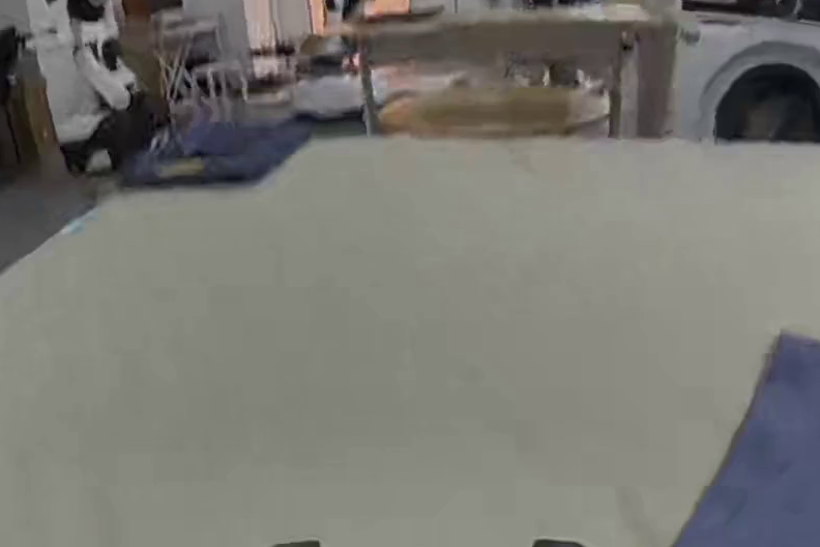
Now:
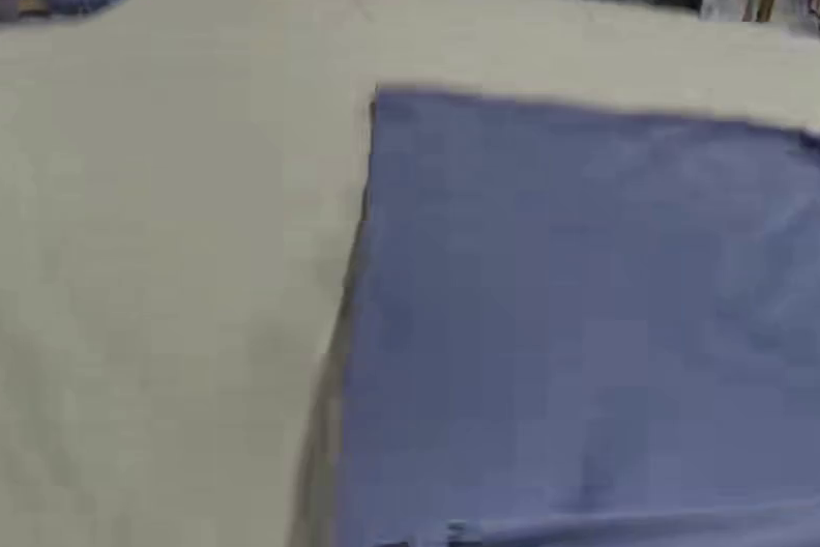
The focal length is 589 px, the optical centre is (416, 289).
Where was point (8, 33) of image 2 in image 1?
[168, 197]
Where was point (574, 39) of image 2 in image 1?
[730, 199]
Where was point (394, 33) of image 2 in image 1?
[559, 208]
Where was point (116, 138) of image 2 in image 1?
[307, 340]
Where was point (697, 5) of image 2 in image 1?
out of view
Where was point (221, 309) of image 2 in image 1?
out of view
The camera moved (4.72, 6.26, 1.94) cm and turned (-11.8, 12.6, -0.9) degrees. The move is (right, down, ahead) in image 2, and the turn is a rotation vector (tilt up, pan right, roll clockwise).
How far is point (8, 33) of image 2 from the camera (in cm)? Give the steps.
In image 1: (168, 197)
Lens distortion: too large to triangulate
Depth ≈ 64.8 cm
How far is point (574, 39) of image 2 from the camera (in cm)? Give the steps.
In image 1: (730, 199)
Lens distortion: too large to triangulate
Depth ≈ 68.0 cm
